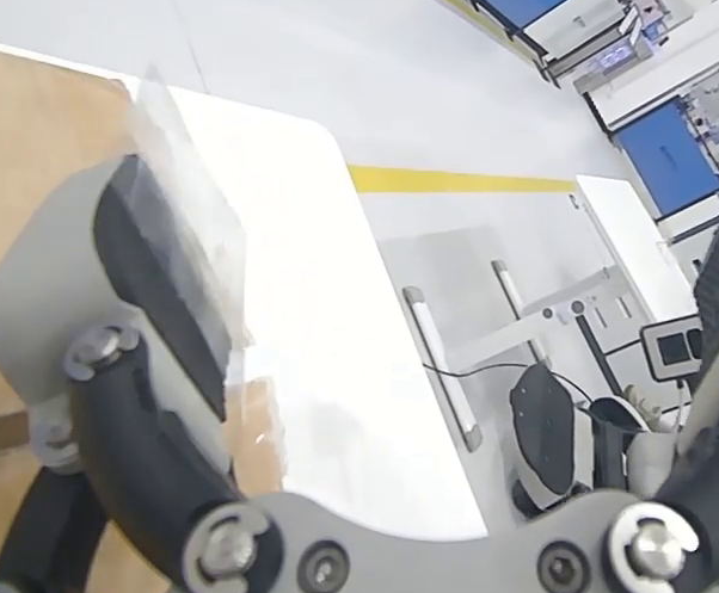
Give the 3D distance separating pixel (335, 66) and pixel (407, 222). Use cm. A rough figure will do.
67
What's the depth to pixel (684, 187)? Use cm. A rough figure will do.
628
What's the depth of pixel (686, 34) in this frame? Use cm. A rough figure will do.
580
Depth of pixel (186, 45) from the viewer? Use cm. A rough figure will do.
150
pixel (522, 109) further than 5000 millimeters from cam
Nope
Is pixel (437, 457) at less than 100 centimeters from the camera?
Yep
